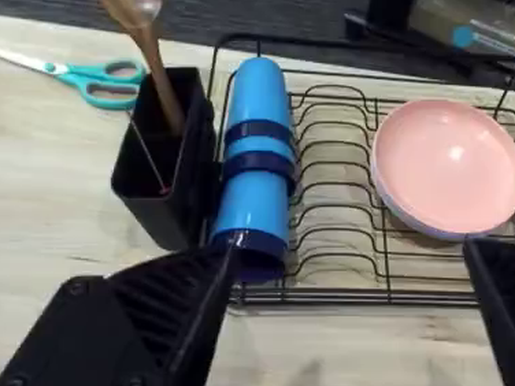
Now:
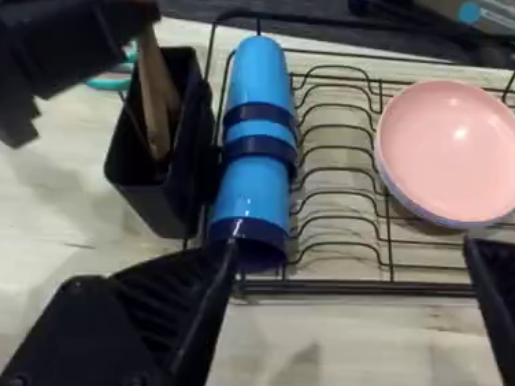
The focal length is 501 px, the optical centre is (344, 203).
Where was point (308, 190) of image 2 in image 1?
[307, 204]
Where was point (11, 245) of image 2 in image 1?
[18, 259]
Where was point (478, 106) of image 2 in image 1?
[470, 123]
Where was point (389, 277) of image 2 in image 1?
[386, 287]
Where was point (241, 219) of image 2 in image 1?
[242, 231]
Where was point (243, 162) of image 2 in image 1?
[243, 176]
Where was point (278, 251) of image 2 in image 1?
[278, 261]
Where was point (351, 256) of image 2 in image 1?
[349, 268]
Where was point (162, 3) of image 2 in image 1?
[166, 28]
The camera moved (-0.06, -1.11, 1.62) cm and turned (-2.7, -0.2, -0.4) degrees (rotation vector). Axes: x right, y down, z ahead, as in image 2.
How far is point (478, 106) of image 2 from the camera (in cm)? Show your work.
In image 1: (470, 123)
Lens distortion: small
With the camera's turn undone = (470, 123) rotated by (2.7, 0.2, 0.4) degrees = (474, 99)
Disparity in y = 99 - 106 = -7 px, too small to triangulate
Depth: about 57.9 cm
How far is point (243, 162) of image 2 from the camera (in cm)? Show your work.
In image 1: (243, 176)
Lens distortion: small
With the camera's turn undone = (243, 176) rotated by (2.7, 0.2, 0.4) degrees = (245, 152)
Disparity in y = 152 - 162 = -10 px
Pixels from centre = 152 - 203 = -51 px
Depth = (focal length * move down - pixels from centre * move ahead) / disparity = (501 * (-1.11) - (-51) * 1.62) / (-10) = (-556.11 - (-82.62)) / (-10) = -473.49 / (-10) = 47.3 cm
